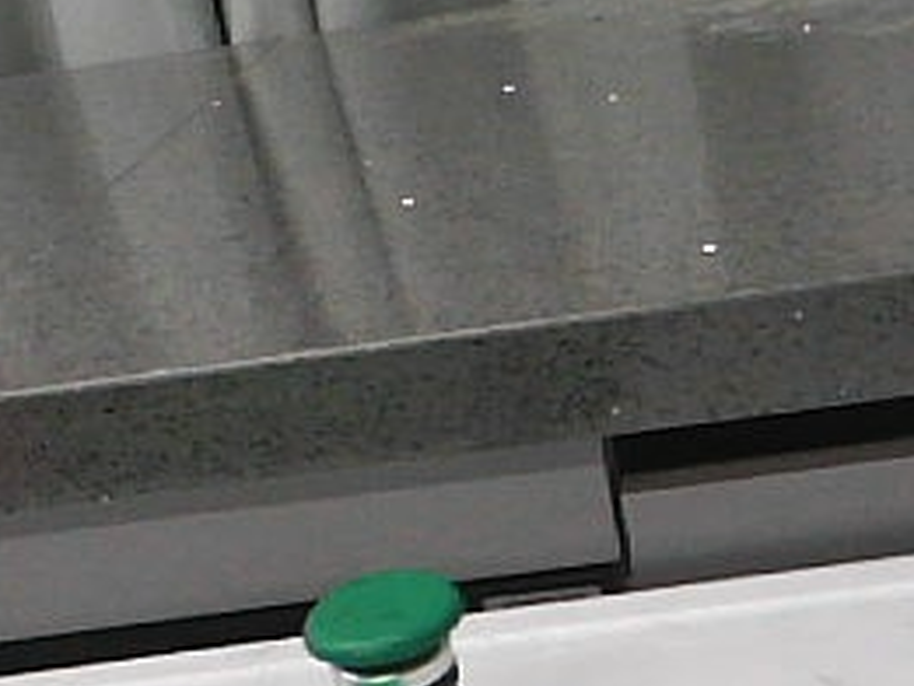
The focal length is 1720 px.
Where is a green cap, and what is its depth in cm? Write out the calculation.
Pixel: (386, 617)
Opposite edges: (306, 621), (457, 621)
Size in the image = 457 - 306 = 151 px
True size ≈ 3.6 cm
Distance = focal length · true size / size in the image = 1720 · 3.6 / 151 = 41.0 cm
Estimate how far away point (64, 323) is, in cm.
59.3
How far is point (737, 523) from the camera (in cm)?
56.0
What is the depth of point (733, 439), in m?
0.556
